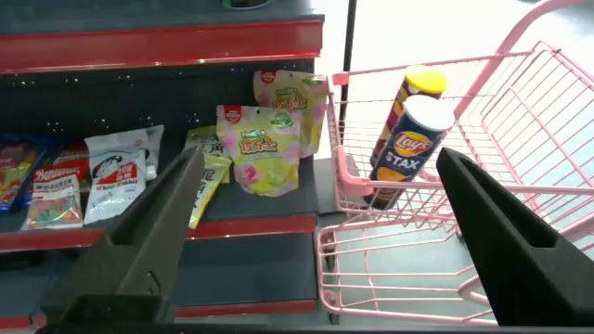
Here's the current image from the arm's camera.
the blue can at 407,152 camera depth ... 444 mm.
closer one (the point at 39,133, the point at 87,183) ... The point at 87,183.
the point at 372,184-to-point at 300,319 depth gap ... 555 mm.
